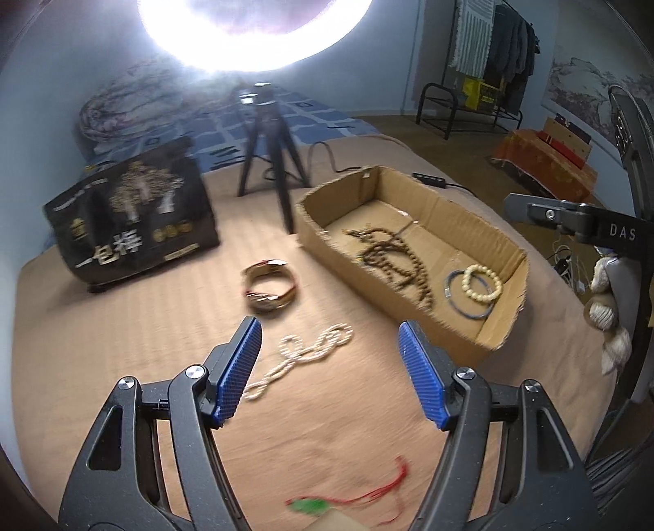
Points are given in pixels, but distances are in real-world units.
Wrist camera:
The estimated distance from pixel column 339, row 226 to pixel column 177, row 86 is 0.90 metres.
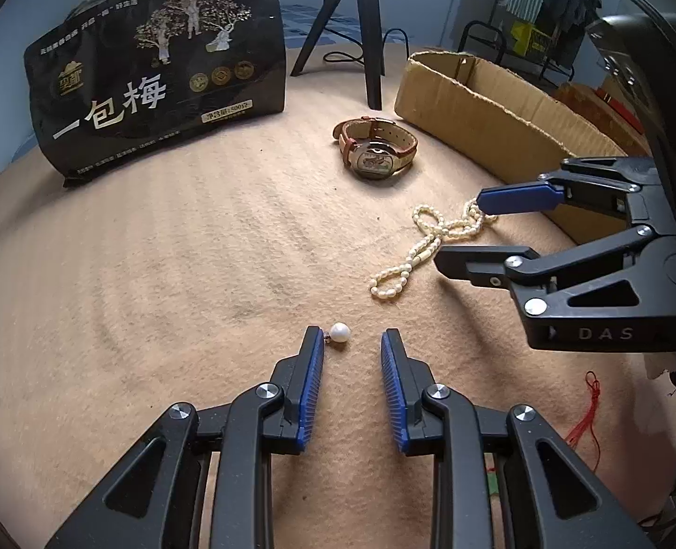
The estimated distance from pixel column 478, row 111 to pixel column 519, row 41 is 2.15 metres.
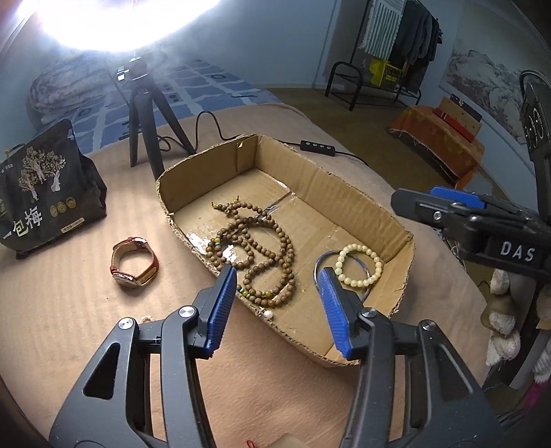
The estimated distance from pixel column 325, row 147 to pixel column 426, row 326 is 0.37 metres.
